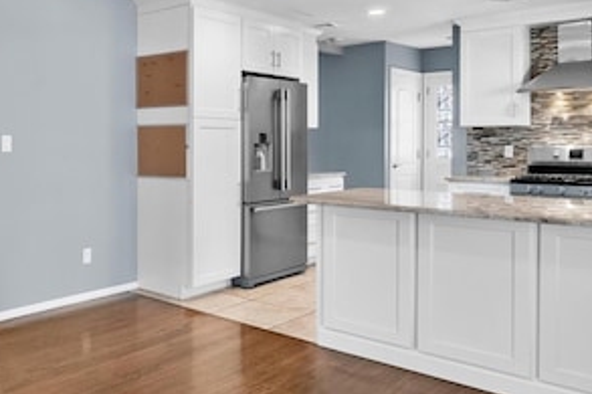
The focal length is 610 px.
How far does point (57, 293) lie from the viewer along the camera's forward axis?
174 inches

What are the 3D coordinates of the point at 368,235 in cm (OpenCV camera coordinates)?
(39, 21, 372)

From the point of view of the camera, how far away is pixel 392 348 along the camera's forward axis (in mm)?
3690

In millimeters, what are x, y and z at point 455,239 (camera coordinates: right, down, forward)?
(788, 207, 3420)

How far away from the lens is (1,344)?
3578 mm

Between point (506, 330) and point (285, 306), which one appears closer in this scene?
point (506, 330)

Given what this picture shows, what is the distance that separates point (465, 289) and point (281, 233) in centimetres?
240

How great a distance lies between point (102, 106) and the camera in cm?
465

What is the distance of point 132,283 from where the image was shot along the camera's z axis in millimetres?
5022

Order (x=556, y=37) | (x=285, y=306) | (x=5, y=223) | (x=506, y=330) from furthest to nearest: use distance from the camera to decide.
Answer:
(x=556, y=37), (x=285, y=306), (x=5, y=223), (x=506, y=330)

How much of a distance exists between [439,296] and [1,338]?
2.62 m

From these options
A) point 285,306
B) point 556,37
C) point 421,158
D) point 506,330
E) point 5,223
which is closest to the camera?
point 506,330

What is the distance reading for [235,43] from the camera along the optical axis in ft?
16.6

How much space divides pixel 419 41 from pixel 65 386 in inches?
240

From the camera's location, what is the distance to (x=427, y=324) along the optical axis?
3.56 metres

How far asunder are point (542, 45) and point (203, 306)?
383cm

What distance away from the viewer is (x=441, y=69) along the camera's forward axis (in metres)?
8.46

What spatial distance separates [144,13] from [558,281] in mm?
3501

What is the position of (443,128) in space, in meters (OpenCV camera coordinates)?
(1.85, -0.92, 8.49)

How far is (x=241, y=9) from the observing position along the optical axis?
5.11 m

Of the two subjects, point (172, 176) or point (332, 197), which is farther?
point (172, 176)

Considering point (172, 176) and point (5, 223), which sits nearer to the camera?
point (5, 223)

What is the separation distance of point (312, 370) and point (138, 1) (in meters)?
3.20
